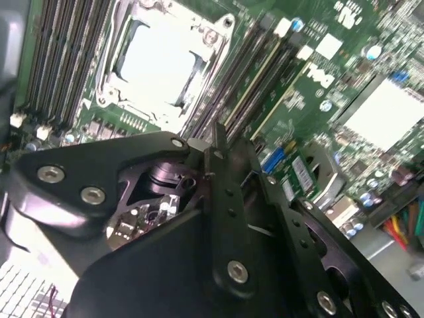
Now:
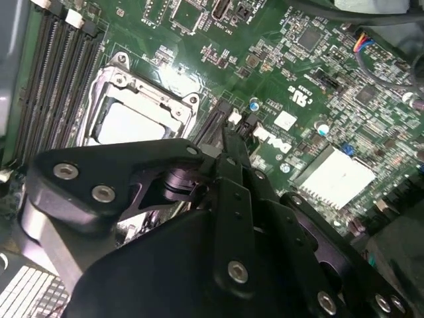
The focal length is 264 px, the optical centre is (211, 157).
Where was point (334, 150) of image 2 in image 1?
[382, 82]
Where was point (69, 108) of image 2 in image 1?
[88, 38]
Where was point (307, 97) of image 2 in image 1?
[355, 14]
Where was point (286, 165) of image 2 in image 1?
[327, 102]
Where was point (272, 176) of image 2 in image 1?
[310, 116]
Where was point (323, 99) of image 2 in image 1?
[374, 17]
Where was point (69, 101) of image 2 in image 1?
[88, 28]
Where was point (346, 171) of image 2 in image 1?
[394, 106]
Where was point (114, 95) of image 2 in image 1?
[140, 16]
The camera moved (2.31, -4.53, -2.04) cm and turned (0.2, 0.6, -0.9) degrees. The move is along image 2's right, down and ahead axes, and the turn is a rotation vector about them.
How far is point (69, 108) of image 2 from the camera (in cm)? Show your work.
Match in image 1: (88, 38)
Lens distortion: small
Without the rotation = (88, 38) rotated by (-0.2, -0.6, 0.9) degrees = (87, 37)
Parallax in y = 37 - 108 = -71 px
Pixels from centre = 37 - 157 = -120 px
Depth = (focal length * move down - pixels from centre * move ahead) / parallax = (264 * (-4.53) - (-120) * (-2.04)) / (-71) = (-1195.92 - 244.8) / (-71) = -1440.72 / (-71) = 20.3 cm
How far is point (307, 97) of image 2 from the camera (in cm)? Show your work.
Match in image 1: (355, 14)
Lens distortion: small
Without the rotation = (355, 14) rotated by (-0.2, -0.6, 0.9) degrees = (353, 18)
Parallax in y = 18 - 97 = -79 px
Pixels from centre = 18 - 157 = -139 px
Depth = (focal length * move down - pixels from centre * move ahead) / parallax = (264 * (-4.53) - (-139) * (-2.04)) / (-79) = (-1195.92 - 283.56) / (-79) = -1479.48 / (-79) = 18.7 cm
